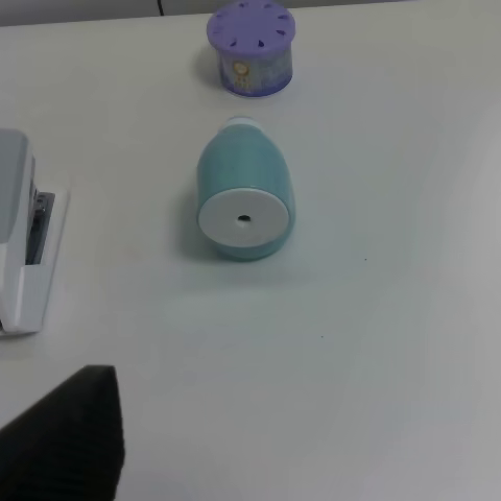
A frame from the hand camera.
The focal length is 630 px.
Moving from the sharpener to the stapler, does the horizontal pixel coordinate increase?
No
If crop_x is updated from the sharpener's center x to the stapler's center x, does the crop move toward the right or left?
Left
